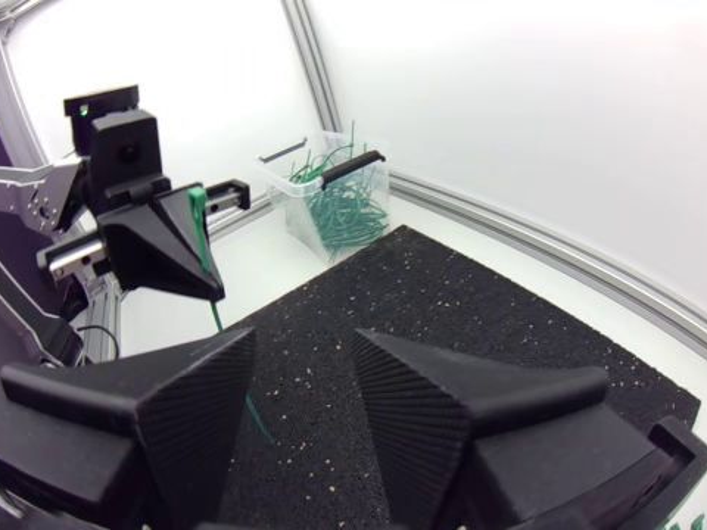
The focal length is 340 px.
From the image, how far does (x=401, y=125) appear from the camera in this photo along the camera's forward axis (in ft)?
2.223

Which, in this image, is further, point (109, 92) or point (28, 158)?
point (28, 158)

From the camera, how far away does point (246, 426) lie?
1.173 feet

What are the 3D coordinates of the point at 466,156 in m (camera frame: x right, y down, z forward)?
(0.213, -0.196, 0.575)

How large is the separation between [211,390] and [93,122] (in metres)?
0.192

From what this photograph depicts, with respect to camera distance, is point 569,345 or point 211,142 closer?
point 569,345

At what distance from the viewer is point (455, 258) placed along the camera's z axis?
0.523 m

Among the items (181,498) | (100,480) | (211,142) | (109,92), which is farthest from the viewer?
(211,142)

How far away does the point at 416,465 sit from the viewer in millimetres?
74

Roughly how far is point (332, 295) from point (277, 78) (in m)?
0.579

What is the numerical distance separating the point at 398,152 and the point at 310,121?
0.893ft

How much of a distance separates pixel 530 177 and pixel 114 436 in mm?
573

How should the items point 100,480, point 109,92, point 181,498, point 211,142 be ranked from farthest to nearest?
point 211,142
point 109,92
point 181,498
point 100,480

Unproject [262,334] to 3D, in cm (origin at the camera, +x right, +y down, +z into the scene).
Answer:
(-13.3, 10.6, 48.1)

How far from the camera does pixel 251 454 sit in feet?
1.071

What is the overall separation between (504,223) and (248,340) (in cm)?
51.8

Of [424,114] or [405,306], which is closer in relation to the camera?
[405,306]

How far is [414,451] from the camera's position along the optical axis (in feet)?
0.247

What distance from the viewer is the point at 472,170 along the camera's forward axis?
1.906 feet

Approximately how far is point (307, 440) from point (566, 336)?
33.5 centimetres

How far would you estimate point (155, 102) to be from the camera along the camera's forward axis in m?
0.599

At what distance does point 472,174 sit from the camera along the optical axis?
58.7 centimetres

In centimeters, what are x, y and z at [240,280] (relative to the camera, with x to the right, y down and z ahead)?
(-21.9, 3.2, 62.8)
